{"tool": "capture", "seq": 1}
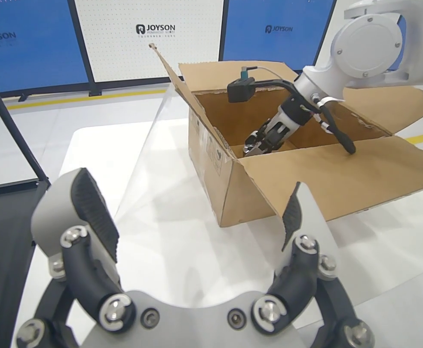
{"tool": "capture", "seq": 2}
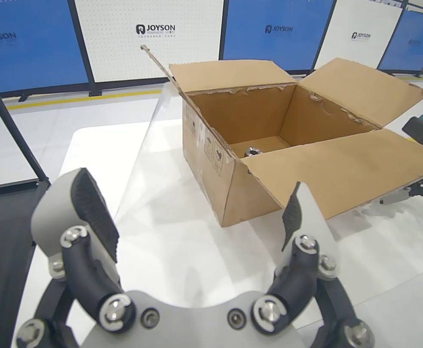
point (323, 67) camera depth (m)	0.530
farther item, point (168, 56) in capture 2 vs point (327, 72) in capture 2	point (168, 56) in capture 2
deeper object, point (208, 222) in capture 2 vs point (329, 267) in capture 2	point (208, 222) in capture 2
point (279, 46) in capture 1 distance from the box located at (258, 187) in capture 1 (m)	3.020
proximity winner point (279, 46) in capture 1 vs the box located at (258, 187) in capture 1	box located at (258, 187) in capture 1
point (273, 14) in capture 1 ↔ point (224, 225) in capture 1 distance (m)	2.855
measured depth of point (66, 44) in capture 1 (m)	1.834
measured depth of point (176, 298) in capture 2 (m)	0.282
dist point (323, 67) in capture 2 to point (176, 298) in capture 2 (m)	0.608
